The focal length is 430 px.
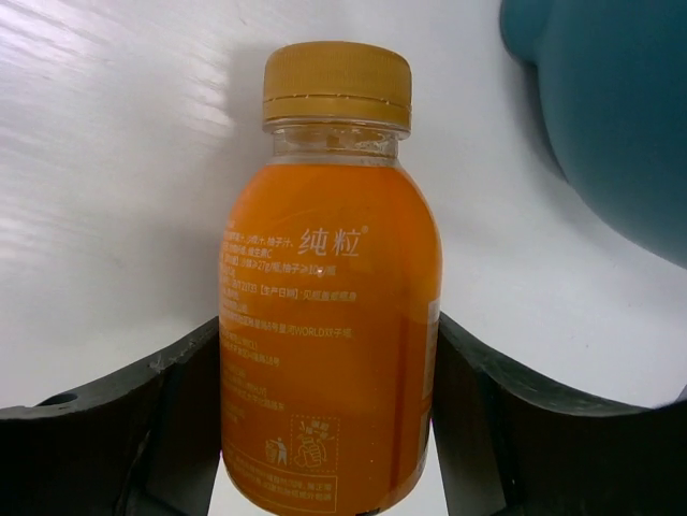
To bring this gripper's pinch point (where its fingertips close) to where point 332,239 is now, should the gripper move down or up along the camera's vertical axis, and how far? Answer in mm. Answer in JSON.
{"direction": "up", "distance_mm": 24}

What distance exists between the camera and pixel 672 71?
0.112 metres

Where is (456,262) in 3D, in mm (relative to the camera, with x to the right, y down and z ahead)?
(53, 1, 203)

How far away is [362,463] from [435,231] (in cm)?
6.1

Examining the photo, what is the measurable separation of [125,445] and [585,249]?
0.245 metres

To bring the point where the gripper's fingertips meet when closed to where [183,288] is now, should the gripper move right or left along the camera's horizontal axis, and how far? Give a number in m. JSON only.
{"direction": "left", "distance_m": 0.053}

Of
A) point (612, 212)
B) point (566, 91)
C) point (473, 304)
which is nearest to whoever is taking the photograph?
point (566, 91)

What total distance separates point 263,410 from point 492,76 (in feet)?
0.513

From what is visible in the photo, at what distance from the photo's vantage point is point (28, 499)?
0.055 m

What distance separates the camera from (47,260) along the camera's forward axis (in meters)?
0.131

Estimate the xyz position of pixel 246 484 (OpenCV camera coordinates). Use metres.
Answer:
(-0.025, 0.056, 0.105)

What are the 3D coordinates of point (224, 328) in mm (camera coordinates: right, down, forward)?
(-31, 17, 108)

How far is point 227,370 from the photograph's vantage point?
0.108 metres

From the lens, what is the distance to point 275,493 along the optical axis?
10.0 cm

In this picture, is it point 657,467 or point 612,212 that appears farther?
point 612,212

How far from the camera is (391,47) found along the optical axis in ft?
0.501

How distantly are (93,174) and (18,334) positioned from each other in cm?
5.8

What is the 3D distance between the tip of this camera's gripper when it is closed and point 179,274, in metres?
0.055

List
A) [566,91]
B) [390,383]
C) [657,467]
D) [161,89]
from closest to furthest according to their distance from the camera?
[657,467] < [390,383] < [161,89] < [566,91]

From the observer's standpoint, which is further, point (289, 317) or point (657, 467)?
point (289, 317)

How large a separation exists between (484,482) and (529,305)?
17.5 centimetres

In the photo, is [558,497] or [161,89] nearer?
[558,497]

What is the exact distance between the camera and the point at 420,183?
17.8 centimetres

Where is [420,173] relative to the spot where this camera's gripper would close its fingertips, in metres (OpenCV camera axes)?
(0.036, -0.056, 0.027)

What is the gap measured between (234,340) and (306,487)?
38 millimetres

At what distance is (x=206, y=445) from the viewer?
0.364 ft

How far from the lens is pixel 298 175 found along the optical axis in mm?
99
